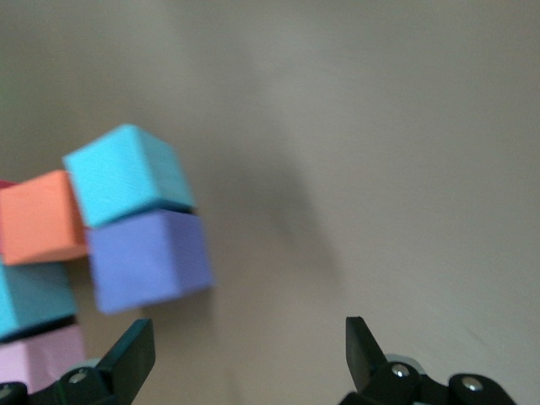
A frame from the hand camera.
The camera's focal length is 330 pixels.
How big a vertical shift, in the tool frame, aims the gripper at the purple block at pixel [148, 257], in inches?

0.6 in up

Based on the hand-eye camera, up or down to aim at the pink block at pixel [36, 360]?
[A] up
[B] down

B

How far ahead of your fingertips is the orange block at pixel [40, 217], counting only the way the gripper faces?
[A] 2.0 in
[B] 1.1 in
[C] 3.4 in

C

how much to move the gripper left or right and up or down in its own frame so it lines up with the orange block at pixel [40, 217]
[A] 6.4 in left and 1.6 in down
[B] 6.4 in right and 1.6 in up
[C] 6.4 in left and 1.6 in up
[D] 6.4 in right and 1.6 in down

C

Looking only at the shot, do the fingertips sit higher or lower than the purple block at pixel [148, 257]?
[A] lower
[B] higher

A

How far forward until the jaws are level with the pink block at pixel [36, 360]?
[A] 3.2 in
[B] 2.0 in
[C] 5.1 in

A

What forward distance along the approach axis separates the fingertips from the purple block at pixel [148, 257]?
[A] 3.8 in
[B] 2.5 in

B

